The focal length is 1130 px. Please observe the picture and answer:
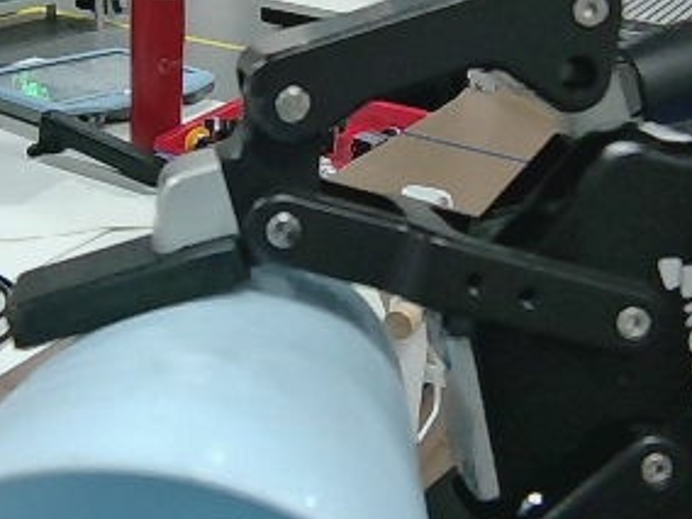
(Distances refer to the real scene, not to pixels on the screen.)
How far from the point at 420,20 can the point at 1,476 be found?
3.49 inches

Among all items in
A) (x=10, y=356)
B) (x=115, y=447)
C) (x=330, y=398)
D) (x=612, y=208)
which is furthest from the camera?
(x=10, y=356)

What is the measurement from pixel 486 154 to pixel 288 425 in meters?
1.087

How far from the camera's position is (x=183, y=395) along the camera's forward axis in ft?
0.484

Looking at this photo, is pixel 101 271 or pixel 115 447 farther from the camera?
pixel 101 271

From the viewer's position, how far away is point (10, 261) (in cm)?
107.9

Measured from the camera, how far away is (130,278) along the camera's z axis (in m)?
0.174

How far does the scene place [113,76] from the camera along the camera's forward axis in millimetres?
1529

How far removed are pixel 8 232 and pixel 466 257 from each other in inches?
40.29

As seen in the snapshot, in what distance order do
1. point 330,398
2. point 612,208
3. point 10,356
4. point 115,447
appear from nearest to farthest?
point 115,447
point 330,398
point 612,208
point 10,356

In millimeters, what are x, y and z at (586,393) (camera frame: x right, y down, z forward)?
(40, 22, 190)

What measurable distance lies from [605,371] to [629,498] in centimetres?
2.2

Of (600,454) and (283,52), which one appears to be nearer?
(283,52)

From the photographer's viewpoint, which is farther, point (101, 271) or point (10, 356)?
point (10, 356)

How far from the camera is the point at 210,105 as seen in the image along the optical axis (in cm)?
146.7

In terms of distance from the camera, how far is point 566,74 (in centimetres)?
18.4

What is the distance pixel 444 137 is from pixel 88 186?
0.401 meters

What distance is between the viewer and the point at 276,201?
0.564 ft

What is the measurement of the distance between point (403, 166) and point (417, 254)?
985 mm

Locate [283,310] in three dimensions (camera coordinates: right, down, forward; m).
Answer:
(-0.010, 0.008, 0.179)

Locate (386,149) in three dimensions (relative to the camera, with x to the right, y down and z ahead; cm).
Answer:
(4.3, -11.7, 119.4)

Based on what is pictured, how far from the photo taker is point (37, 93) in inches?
56.83

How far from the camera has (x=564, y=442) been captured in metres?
0.192
